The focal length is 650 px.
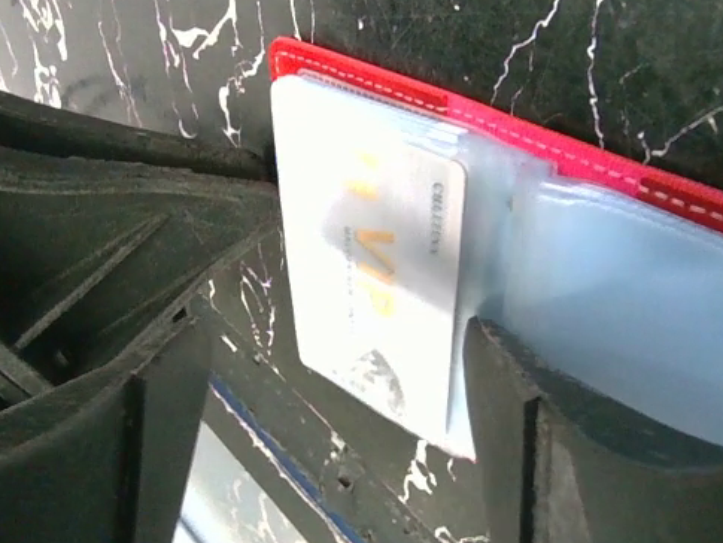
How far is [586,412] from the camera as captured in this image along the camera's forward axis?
8.8 centimetres

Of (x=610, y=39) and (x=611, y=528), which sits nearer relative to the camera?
(x=611, y=528)

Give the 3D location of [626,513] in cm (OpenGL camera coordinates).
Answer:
(2.5, -2.3, -6.1)

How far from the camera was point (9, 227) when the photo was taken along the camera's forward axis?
148mm

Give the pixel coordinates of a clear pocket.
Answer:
[376, 266]

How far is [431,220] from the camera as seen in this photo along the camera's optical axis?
0.135 meters

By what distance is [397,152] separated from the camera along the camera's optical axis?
0.437ft

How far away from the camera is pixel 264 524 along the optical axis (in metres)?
0.403

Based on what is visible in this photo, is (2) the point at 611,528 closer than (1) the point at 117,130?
Yes

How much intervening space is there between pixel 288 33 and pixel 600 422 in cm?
12.3

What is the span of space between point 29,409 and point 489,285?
0.283ft

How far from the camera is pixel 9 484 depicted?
67 millimetres

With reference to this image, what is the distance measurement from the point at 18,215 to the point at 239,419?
211 millimetres

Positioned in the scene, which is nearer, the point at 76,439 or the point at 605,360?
the point at 76,439

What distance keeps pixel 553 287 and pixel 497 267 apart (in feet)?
0.048

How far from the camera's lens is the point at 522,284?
125 millimetres

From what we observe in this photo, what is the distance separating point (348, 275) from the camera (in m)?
0.165

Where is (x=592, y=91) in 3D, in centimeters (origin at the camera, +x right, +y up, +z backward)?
(3.9, 3.1, -10.9)
